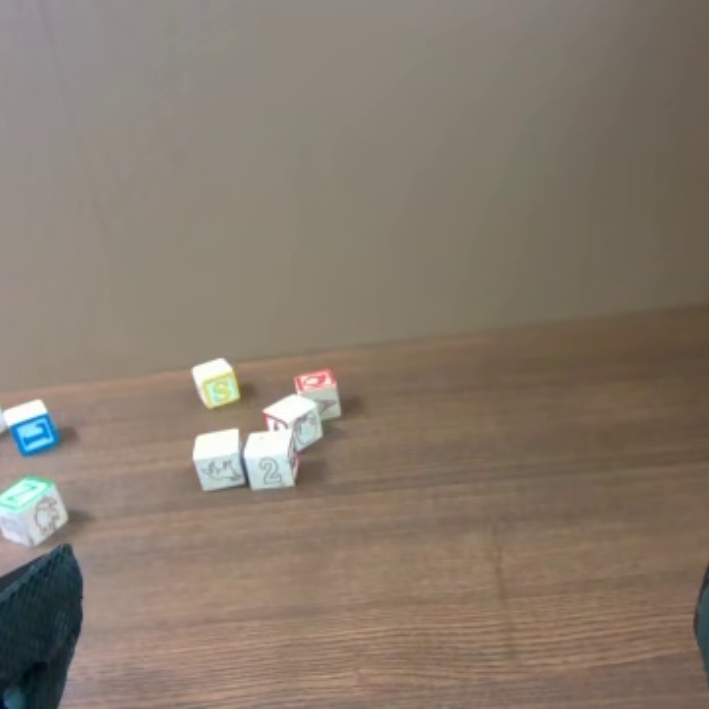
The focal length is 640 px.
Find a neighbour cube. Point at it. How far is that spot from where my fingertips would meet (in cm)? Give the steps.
Where the fingertips would meet: pixel (387, 588), depth ≈ 9.5 cm
Neighbour cube: pixel (30, 511), depth ≈ 40.7 cm
Ahead = object depth - fingertip depth = 40.7 - 9.5 = 31.2 cm
Right of the fingertips ≈ -23.0 cm
Down from the fingertips ≈ 6.6 cm
Total distance = √(ahead² + right² + down²) = √(31.2² + (-23.0)² + 6.6²) = 39.3 cm
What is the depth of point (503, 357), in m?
0.591
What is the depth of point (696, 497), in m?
0.388
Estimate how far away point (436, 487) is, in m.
0.426
